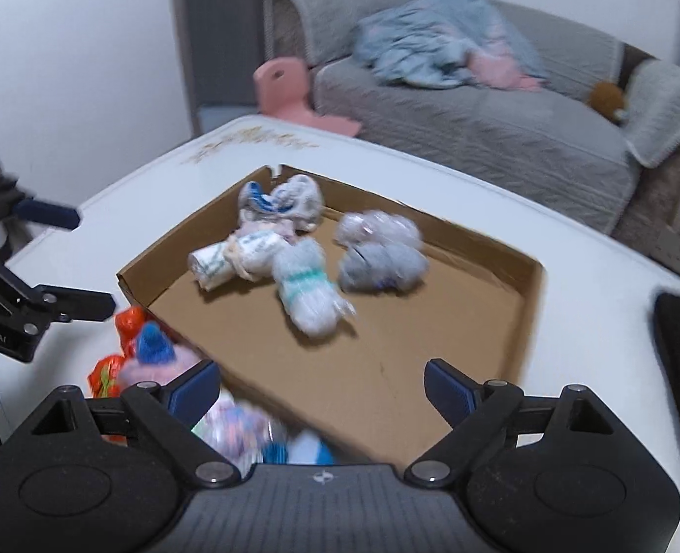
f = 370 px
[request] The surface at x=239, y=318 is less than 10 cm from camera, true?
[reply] No
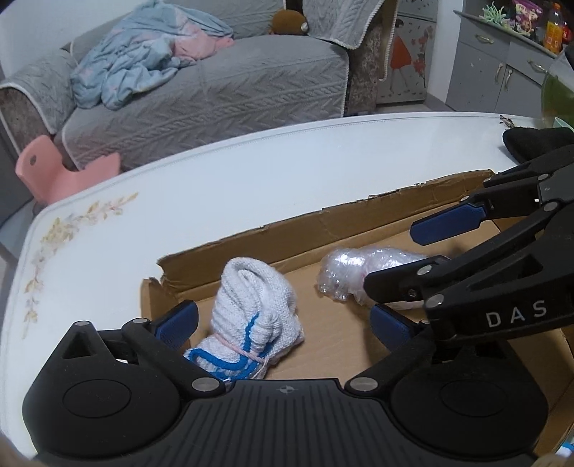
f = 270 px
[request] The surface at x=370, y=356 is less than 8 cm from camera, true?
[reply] No
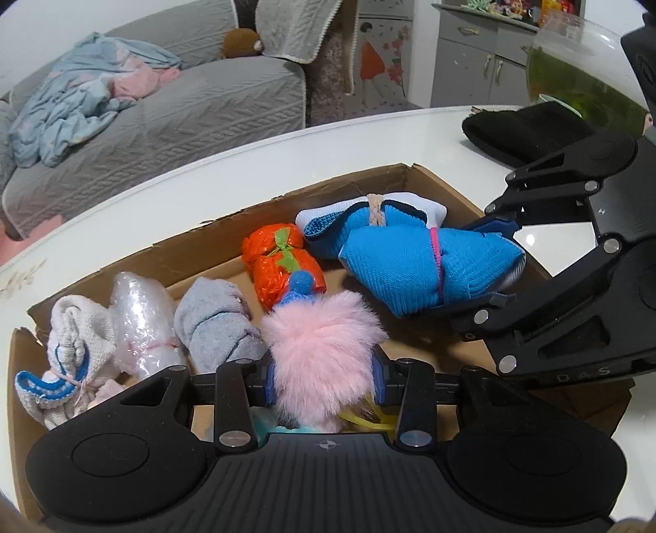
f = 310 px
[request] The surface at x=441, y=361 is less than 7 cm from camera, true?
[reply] No
